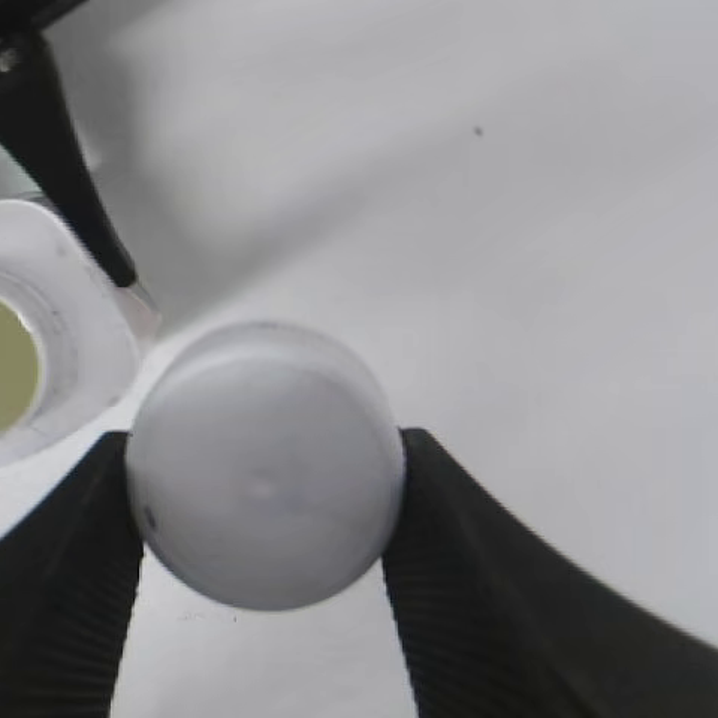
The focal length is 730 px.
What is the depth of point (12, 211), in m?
0.165
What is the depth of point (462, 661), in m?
0.080
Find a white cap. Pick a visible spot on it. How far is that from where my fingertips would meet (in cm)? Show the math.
Where the fingertips would meet: at (265, 485), depth ≈ 12.1 cm
White cap: at (267, 464), depth ≈ 10.3 cm
Forward = object depth − fingertip depth = 10.3 − 12.1 = -1.8 cm
Right of the fingertips ≈ 0.0 cm
Down from the fingertips ≈ -0.7 cm
Straight-line distance = √(forward² + right² + down²) = √((-1.8)² + 0.0² + (-0.7)²) = 1.9 cm
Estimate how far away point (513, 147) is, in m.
0.263
